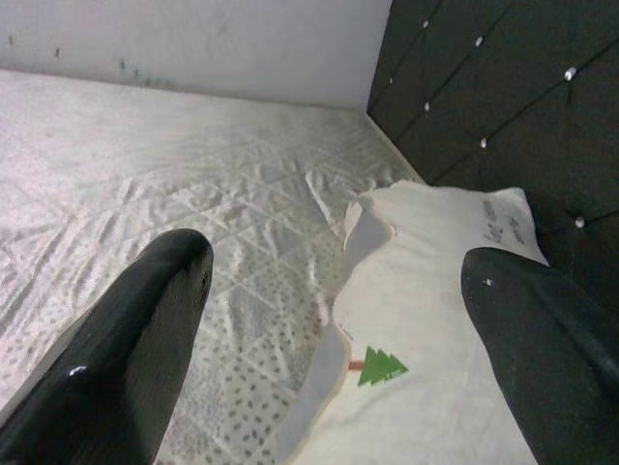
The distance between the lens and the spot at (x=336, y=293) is 62.6 cm.
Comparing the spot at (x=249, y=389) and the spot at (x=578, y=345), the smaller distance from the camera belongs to the spot at (x=578, y=345).
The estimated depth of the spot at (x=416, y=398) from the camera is 34.5 cm.
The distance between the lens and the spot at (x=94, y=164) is 80.5 cm.
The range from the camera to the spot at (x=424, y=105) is 102.4 cm.
